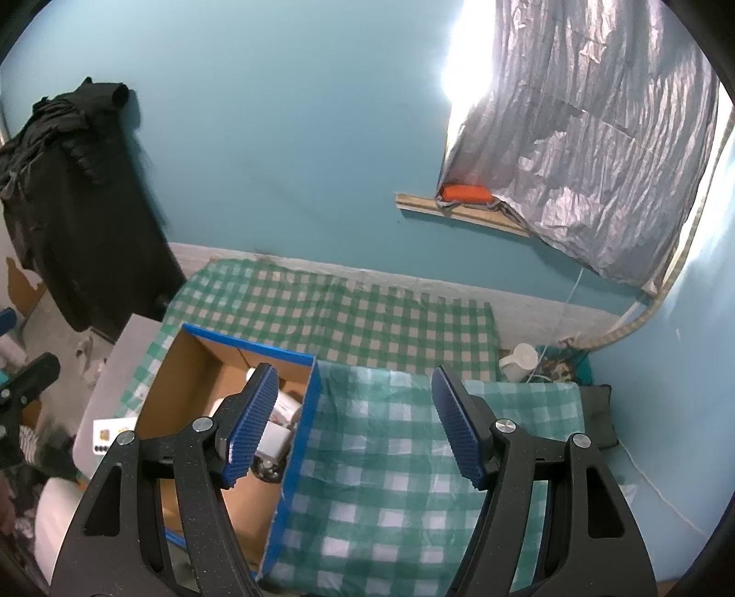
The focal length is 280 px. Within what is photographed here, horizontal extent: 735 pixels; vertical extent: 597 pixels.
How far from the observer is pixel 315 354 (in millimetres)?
841

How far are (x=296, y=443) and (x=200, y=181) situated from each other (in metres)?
0.913

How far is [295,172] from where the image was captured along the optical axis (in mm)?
762

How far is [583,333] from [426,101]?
1.193 meters

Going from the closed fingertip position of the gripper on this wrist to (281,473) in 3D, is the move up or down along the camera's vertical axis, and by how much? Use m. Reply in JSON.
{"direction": "down", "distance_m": 0.210}

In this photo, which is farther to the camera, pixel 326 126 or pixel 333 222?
pixel 333 222

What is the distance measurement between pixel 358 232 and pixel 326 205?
0.134 meters

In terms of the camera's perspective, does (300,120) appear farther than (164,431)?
Yes

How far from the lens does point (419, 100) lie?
1.775 feet

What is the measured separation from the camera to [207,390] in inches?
16.92

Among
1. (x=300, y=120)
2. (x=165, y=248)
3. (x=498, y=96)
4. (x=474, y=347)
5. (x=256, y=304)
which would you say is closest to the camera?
(x=498, y=96)

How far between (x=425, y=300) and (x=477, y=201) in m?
0.404

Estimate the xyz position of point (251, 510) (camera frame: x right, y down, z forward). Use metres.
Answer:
(-0.155, 0.317, 0.309)

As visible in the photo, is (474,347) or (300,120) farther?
(474,347)

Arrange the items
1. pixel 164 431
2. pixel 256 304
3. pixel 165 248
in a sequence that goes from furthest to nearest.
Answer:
pixel 165 248 > pixel 256 304 > pixel 164 431

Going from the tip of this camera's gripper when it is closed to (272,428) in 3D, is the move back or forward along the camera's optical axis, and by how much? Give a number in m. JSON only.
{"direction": "forward", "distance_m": 0.226}

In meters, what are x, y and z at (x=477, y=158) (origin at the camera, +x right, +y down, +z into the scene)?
(0.336, -0.385, 0.671)

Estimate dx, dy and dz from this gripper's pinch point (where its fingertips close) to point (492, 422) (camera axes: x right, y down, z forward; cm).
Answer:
(4.2, 0.3, -5.3)

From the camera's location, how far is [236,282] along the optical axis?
1.045 metres

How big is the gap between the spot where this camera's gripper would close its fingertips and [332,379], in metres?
0.349

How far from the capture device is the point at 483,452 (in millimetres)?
67

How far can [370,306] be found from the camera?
97.6cm

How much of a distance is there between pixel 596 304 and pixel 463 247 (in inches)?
26.96

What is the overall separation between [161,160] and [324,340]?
0.890m

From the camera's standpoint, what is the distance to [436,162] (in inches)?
25.86

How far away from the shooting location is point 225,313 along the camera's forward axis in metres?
0.963

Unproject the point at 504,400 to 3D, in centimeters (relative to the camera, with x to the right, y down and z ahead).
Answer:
(26.4, 18.5, 43.0)
